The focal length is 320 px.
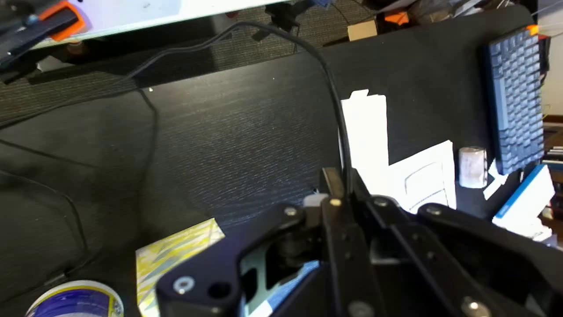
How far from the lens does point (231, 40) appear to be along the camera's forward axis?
3.776 ft

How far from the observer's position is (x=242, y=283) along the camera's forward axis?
9.4 cm

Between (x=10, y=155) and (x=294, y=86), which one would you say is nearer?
(x=10, y=155)

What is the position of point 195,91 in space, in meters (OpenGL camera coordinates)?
(-0.120, 0.092, -0.437)

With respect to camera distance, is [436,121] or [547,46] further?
[547,46]

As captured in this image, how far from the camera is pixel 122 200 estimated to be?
41.8 cm

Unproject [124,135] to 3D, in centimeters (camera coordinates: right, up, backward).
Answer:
(-20.0, 3.0, -40.8)

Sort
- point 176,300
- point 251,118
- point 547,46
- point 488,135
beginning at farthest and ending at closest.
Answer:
point 547,46, point 488,135, point 251,118, point 176,300

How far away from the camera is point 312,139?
0.530 meters

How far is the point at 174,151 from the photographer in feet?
1.434

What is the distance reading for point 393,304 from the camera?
81mm

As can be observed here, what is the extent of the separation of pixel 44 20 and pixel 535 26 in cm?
85.6

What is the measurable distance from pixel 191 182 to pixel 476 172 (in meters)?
0.573

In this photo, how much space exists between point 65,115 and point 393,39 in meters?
0.517

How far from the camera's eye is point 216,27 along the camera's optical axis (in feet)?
3.484

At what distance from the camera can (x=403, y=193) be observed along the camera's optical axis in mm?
635

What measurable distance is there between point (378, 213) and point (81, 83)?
1072 mm
